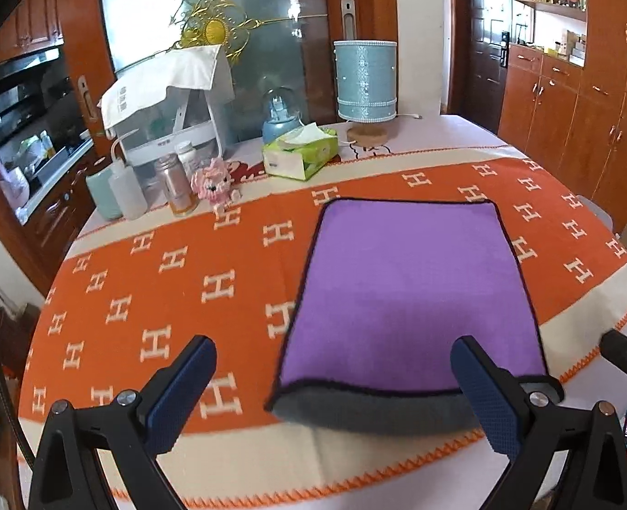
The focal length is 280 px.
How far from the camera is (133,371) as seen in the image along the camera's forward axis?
0.904 feet

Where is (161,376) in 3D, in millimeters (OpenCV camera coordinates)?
(-52, 41, 79)

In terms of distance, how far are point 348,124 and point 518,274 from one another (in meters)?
0.60

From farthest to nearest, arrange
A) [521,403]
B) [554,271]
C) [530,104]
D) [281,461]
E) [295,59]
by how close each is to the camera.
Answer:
[530,104] → [295,59] → [554,271] → [281,461] → [521,403]

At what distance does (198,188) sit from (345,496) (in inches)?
18.54

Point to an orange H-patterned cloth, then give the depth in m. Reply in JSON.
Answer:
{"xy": [159, 296], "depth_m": 0.358}

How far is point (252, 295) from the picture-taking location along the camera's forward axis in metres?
0.34

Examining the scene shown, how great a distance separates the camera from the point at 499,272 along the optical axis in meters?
0.31

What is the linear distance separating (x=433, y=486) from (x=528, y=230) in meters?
0.40

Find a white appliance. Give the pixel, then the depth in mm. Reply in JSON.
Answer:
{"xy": [173, 99], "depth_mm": 497}

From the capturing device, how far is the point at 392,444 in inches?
7.95

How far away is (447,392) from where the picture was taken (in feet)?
0.71

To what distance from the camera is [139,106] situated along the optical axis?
0.45 metres

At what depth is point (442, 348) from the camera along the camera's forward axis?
0.845 ft

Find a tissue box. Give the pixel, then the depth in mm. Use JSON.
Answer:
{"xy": [301, 154], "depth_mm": 478}

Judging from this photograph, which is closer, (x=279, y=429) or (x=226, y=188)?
(x=279, y=429)

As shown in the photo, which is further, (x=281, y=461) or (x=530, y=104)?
(x=530, y=104)

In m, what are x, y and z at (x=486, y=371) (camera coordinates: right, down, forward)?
(0.058, 0.040, 0.077)

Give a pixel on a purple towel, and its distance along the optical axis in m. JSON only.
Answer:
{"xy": [406, 287], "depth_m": 0.318}

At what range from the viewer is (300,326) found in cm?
29.9

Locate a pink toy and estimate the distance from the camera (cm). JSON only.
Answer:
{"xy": [214, 186], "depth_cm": 45.0}

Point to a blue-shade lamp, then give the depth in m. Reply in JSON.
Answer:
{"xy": [366, 81], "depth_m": 0.494}

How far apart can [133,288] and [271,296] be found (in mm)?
233
